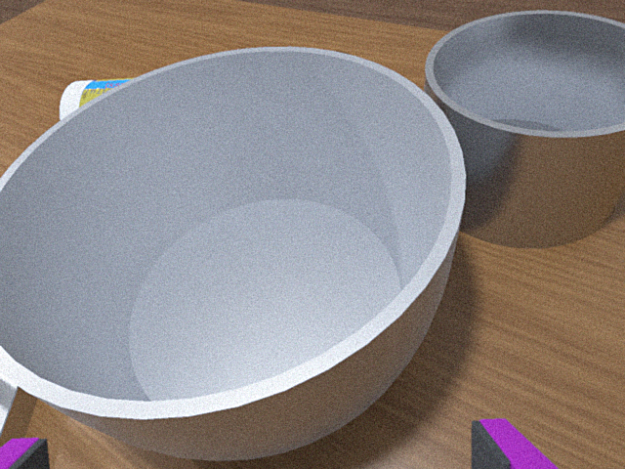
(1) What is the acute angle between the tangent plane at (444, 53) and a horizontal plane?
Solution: 90°
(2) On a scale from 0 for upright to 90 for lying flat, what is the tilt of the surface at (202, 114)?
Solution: 4°
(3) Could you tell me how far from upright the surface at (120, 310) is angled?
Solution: 23°
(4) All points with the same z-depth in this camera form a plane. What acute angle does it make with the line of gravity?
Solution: 49°
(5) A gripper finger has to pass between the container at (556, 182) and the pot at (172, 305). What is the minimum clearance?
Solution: 0.022m
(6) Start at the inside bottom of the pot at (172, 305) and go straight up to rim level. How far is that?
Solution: 0.095m
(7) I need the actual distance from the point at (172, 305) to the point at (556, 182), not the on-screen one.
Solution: 0.212m
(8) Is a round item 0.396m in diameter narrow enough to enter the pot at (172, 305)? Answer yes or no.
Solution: No
